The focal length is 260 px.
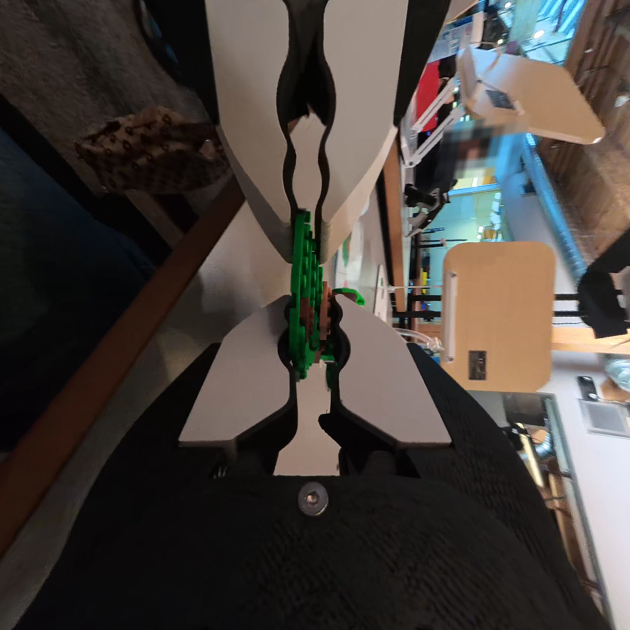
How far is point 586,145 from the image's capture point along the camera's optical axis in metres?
4.11

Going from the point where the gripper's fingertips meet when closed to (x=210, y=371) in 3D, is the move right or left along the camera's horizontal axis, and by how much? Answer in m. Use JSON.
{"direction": "left", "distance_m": 0.032}

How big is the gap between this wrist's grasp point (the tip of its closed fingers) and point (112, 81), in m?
1.03

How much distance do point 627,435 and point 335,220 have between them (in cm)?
473.4

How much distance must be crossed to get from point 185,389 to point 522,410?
4.90 meters

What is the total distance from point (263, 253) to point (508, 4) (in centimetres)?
743.0

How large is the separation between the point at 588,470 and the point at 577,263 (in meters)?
2.46

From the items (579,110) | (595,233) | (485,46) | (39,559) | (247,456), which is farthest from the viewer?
(595,233)

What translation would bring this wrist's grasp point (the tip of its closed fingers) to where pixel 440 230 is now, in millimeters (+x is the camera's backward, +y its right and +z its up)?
(-4631, 2268, 1519)

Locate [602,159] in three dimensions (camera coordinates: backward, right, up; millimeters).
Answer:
(-3831, 4173, 2247)

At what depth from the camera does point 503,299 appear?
0.60 metres

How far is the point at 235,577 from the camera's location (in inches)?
1.60

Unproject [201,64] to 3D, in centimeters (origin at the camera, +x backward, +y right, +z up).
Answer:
(-8.8, -3.8, 8.3)

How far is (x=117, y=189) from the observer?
0.50 meters

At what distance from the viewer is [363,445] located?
70 millimetres

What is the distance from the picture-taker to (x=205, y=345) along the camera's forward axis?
0.463 feet

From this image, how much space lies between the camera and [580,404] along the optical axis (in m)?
3.27

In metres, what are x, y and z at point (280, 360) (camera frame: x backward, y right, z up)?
(-0.087, -0.012, -0.015)

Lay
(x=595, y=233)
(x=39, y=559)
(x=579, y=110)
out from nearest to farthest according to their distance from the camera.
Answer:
(x=39, y=559), (x=579, y=110), (x=595, y=233)

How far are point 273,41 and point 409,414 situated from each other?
122 mm

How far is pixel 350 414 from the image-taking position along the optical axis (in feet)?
0.23

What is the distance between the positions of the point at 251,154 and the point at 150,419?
0.300 feet

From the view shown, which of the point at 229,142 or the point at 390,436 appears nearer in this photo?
the point at 390,436

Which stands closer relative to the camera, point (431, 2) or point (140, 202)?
point (431, 2)

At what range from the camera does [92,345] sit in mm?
220

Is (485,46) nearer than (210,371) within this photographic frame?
No

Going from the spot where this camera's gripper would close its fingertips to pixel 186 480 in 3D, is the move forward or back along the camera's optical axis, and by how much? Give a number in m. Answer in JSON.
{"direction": "back", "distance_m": 0.089}
